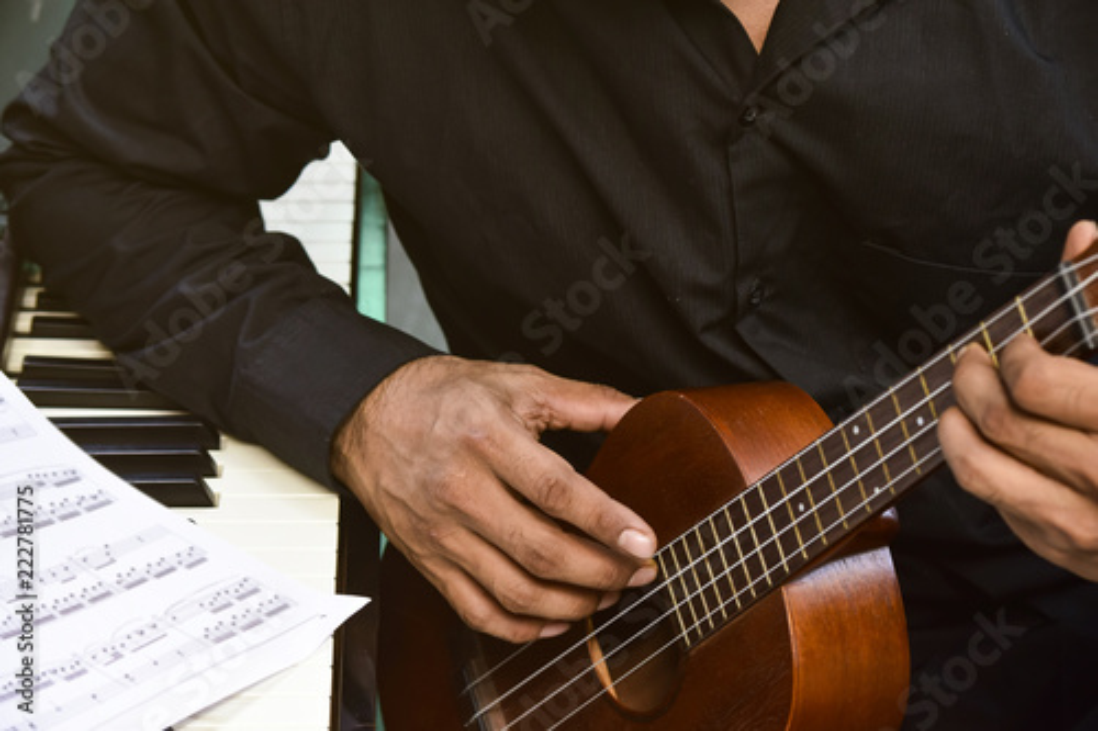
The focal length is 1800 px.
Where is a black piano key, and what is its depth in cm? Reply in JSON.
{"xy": [141, 431], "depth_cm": 85.7}
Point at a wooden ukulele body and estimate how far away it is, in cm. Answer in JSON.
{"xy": [708, 679], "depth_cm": 74.8}
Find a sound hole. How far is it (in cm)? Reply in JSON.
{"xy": [637, 653], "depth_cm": 79.7}
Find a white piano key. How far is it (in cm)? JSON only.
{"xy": [266, 510], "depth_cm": 82.3}
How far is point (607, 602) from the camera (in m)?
0.799
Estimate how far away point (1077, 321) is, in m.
0.623
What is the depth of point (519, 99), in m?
0.867
